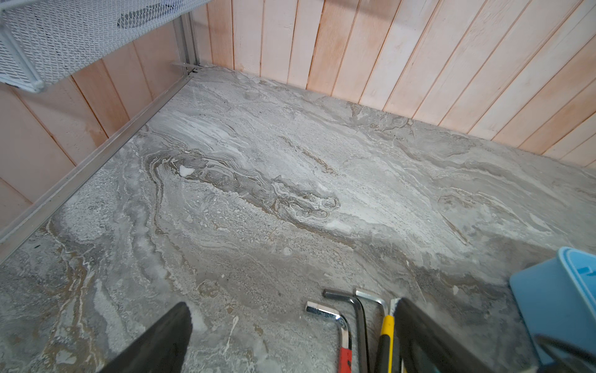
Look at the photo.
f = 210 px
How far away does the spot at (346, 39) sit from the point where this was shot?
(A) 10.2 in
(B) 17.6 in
B
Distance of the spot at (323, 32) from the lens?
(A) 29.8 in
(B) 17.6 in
B
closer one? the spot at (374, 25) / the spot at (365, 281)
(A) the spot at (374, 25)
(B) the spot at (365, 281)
B
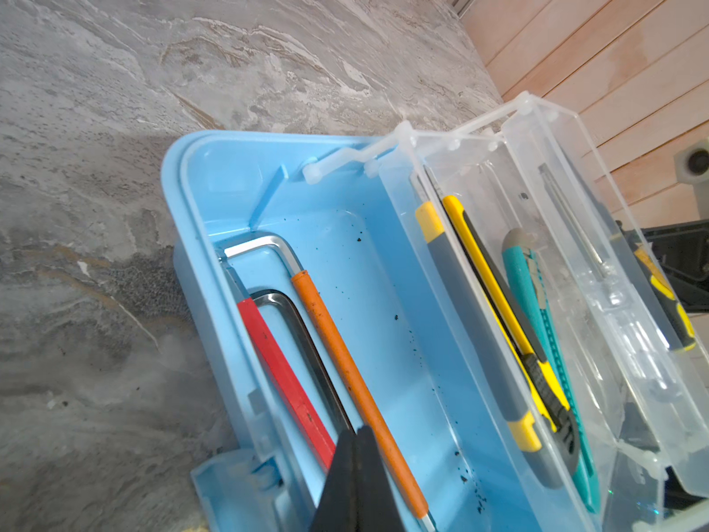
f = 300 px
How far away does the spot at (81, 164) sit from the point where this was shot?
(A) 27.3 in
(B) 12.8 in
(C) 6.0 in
C
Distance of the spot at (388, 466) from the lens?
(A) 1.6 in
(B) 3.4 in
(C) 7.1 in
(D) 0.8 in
C
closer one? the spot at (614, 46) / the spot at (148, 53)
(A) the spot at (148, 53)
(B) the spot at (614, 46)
A
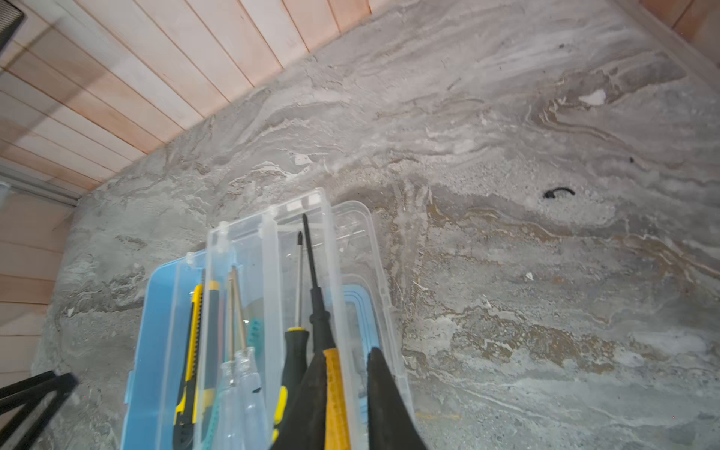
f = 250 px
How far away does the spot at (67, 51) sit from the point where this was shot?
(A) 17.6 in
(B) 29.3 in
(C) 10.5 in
A
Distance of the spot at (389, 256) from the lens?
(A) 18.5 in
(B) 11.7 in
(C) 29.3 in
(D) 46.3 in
B
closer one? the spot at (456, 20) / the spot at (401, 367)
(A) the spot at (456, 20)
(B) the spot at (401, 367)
B
